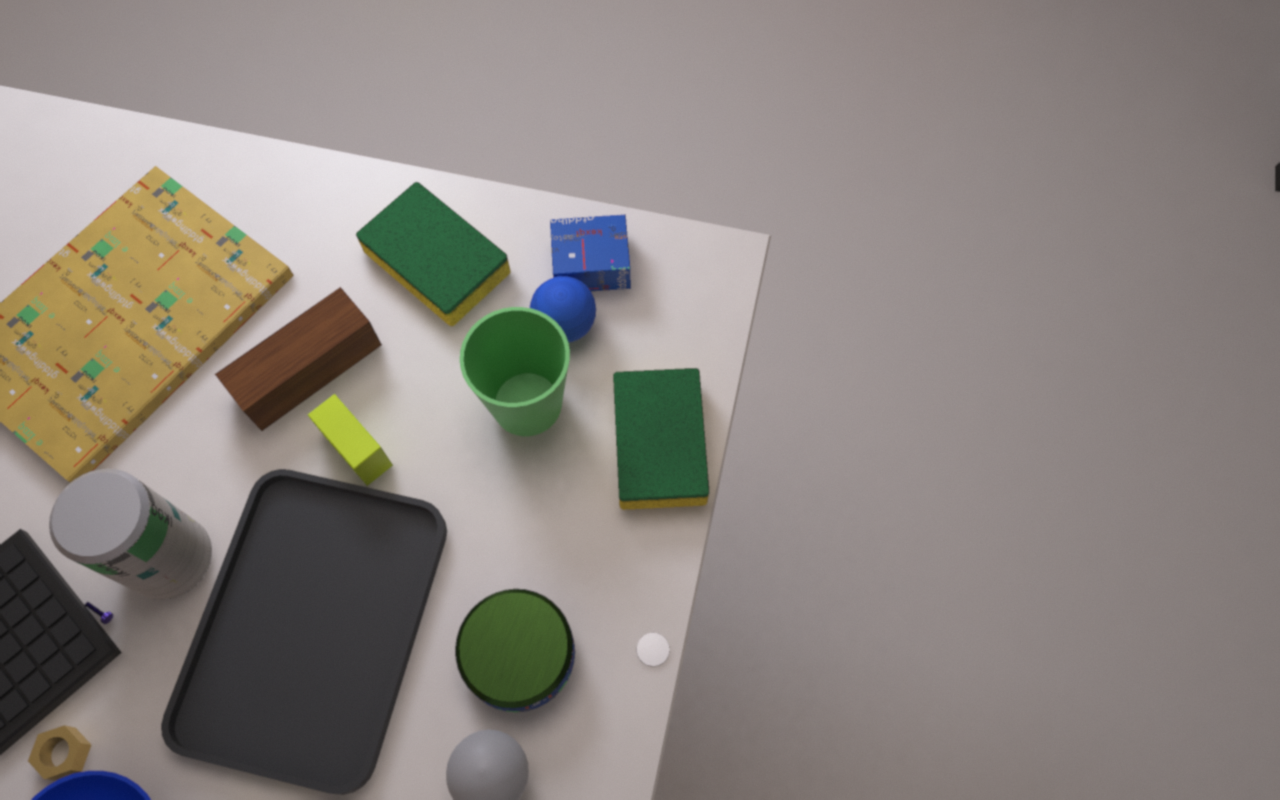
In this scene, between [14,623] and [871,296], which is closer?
[14,623]

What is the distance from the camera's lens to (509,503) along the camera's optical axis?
0.840 metres

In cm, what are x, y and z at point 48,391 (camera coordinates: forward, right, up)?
(86.0, -47.7, 0.7)

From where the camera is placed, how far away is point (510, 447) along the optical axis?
0.858 m

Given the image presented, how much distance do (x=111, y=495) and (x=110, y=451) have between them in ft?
0.512

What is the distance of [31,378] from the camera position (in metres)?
0.864

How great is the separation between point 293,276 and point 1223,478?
1281 millimetres

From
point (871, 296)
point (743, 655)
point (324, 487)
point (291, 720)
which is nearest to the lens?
point (291, 720)

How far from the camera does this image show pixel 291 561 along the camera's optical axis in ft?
2.690

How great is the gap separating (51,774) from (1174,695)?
1286mm

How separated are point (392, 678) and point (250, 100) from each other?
4.212 feet

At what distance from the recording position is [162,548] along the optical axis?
74.2 centimetres

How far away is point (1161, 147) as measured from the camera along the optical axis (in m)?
1.714

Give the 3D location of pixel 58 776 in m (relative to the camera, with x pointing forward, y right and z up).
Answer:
(0.754, -0.411, -0.266)

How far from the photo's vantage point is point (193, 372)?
0.882 metres

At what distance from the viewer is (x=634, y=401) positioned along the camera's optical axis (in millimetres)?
842

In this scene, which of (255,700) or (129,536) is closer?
(129,536)
